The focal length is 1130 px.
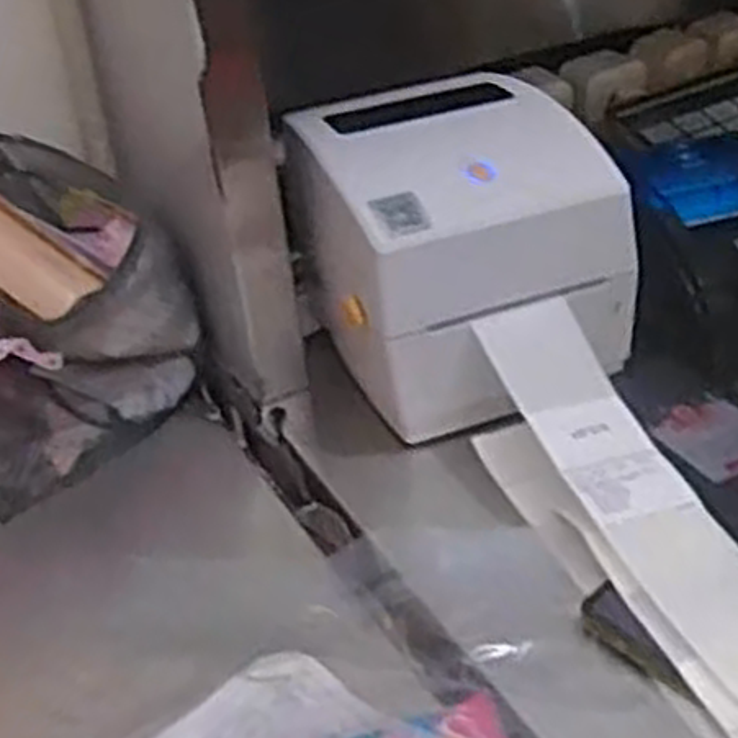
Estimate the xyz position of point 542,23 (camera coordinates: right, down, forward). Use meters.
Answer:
(0.207, -0.410, 1.288)

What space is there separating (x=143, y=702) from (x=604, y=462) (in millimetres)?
264

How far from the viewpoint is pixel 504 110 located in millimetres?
736

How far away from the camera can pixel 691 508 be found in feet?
1.965

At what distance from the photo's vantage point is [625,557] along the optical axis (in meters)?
0.576

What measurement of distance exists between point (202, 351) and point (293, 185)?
0.456 feet

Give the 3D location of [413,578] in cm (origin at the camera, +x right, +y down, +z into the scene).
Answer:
(2.4, 10.7, 62.7)

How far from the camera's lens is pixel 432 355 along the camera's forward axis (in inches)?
26.74

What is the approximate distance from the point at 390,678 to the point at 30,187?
0.510 meters

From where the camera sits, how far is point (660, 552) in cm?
57.8

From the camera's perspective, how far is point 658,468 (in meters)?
0.617

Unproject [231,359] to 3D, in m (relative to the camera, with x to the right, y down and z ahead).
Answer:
(-0.097, -0.010, 0.813)

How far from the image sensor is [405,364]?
67.7 centimetres

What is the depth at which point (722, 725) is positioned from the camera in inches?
19.93

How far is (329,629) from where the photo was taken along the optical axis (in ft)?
2.063

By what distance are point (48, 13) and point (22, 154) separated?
13.0 centimetres
